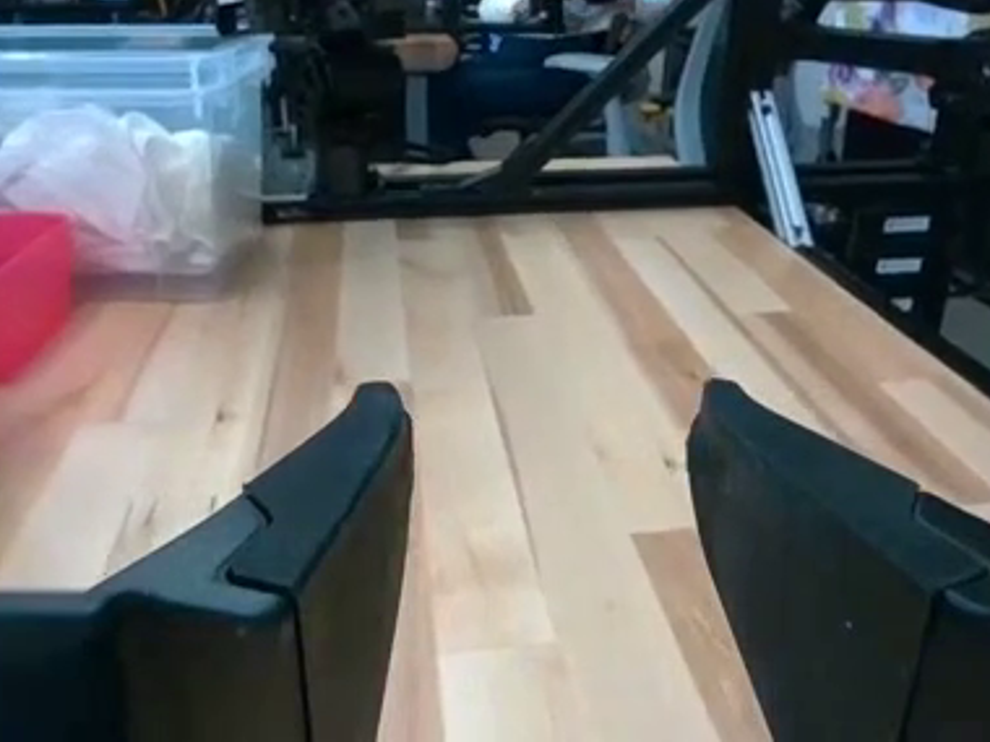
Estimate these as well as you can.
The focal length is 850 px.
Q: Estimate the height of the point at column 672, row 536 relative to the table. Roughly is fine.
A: 0 mm
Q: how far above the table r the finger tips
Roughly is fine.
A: 182 mm
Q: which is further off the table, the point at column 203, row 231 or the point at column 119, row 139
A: the point at column 119, row 139
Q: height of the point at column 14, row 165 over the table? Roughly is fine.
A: 95 mm
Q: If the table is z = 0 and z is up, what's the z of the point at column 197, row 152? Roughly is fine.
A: 100 mm
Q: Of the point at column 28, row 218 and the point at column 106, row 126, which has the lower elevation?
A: the point at column 28, row 218
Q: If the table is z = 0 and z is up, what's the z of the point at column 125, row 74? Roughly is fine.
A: 154 mm
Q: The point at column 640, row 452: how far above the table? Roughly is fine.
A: 0 mm
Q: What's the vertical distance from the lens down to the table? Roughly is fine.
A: 243 mm
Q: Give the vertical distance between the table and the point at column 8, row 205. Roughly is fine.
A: 67 mm
